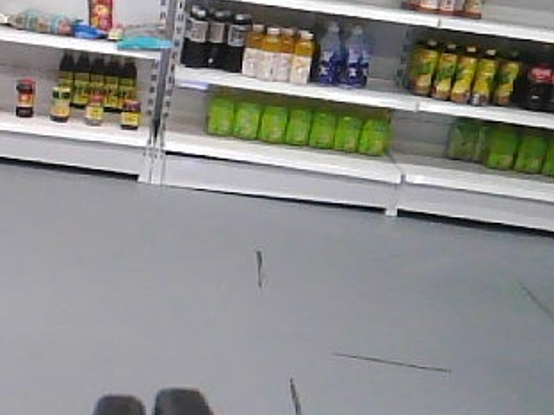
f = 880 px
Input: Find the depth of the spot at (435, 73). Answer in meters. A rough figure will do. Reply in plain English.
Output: Somewhere near 3.4 m.
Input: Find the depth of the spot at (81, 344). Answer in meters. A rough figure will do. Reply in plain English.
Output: Somewhere near 2.0 m.
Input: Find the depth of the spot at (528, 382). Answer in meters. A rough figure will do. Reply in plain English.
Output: Somewhere near 2.3 m.
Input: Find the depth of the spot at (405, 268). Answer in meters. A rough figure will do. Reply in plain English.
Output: Somewhere near 2.9 m.
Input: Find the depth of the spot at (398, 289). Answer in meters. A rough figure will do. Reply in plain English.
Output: Somewhere near 2.7 m.
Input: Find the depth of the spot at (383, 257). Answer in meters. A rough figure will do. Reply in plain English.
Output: Somewhere near 2.9 m.
